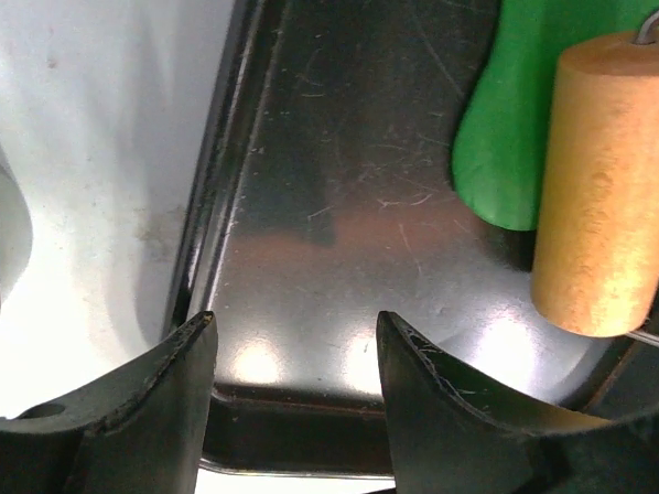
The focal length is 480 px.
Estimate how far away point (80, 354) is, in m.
0.175
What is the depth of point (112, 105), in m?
0.137
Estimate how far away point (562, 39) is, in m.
0.145
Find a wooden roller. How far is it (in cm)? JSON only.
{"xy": [636, 90], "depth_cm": 12.4}
